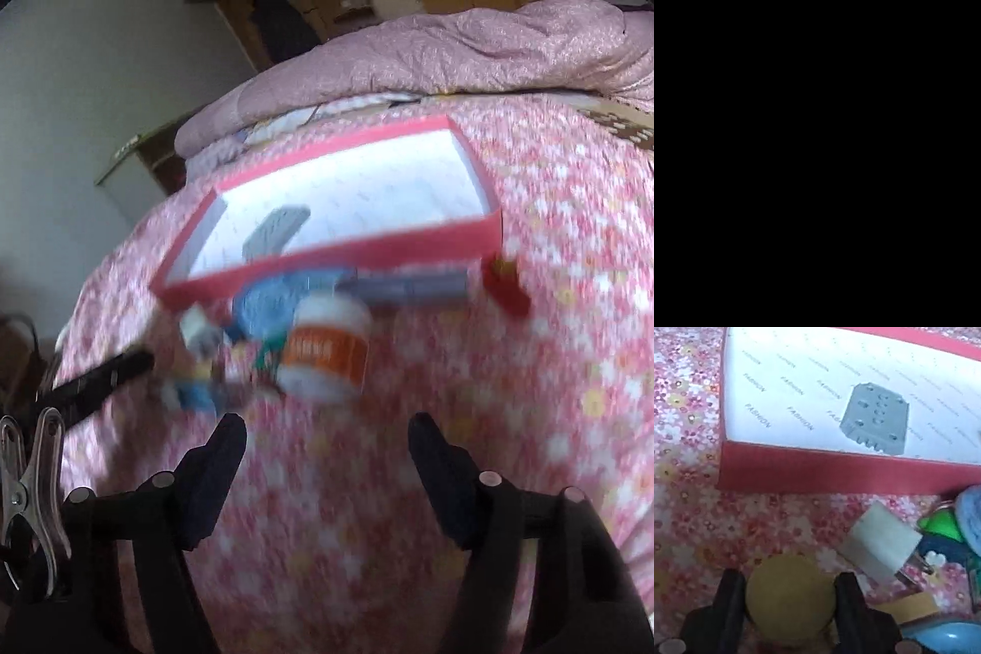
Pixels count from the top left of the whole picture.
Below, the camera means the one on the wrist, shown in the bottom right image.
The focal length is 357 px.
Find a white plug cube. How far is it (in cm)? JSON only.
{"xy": [882, 540], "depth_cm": 15.0}
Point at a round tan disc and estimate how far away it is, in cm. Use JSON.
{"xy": [789, 604], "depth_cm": 11.1}
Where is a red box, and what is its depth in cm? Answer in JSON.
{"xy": [894, 471], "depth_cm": 17.5}
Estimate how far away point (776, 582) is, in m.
0.114
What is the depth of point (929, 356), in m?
0.314
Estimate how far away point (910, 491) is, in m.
0.194
